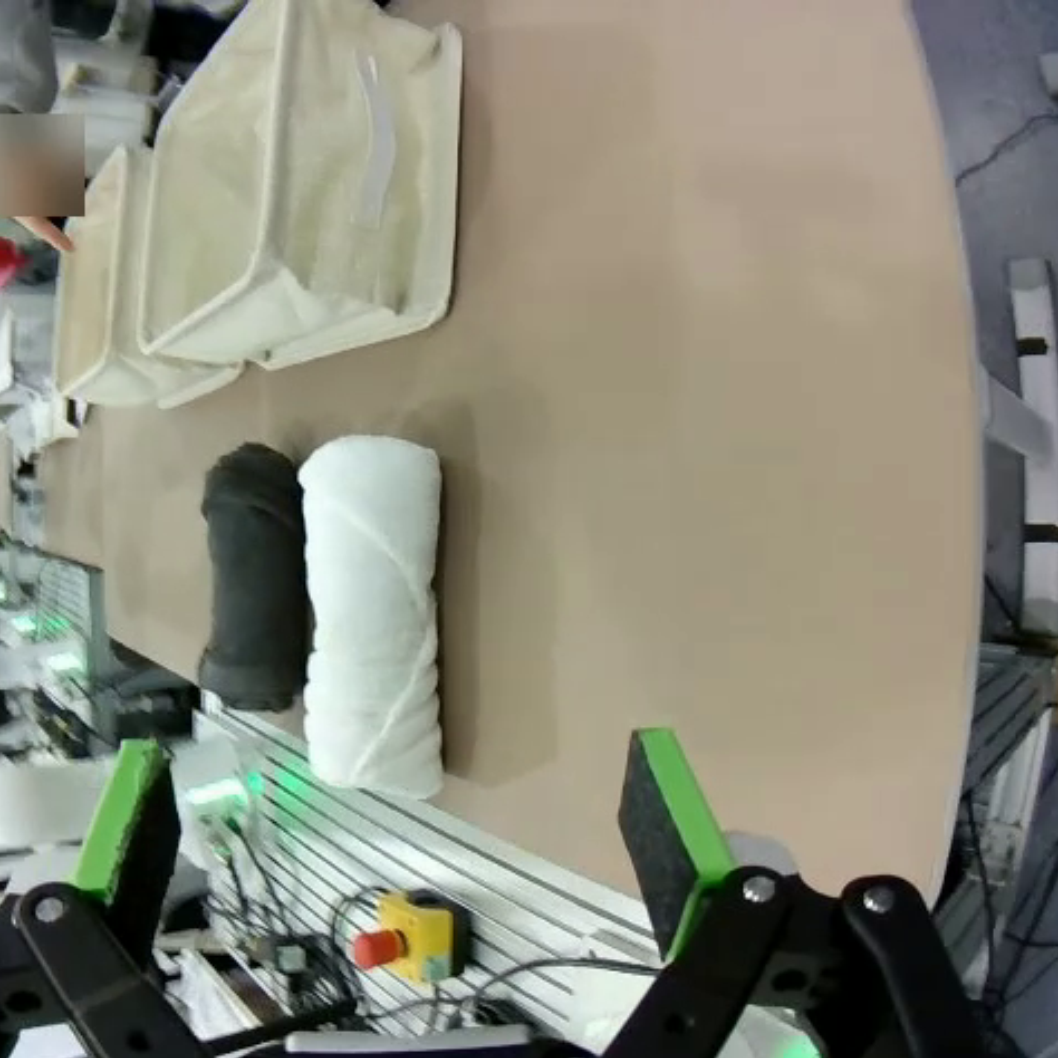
Is the white towel seen at (x=371, y=489)'s width under 0.04 m? Answer yes or no.

No

Please tell me the depth of the white towel seen at (x=371, y=489) as seen from the camera. (Unit: meters) Tell me briefly.

Its depth is about 0.460 m.

How long does the white towel seen at (x=371, y=489) measure from end to end? (Unit: meters) Tell me briefly.

Approximately 0.204 m.

What distance separates the white towel seen at (x=371, y=489) from the dark grey towel seen at (x=253, y=664)? (Unit: meters) Tell me briefly.

They're about 0.214 m apart.

Could you estimate how far the dark grey towel seen at (x=253, y=664) is from the camera? (Unit: meters) Tell me briefly.

The dark grey towel seen at (x=253, y=664) sits about 0.606 m away.

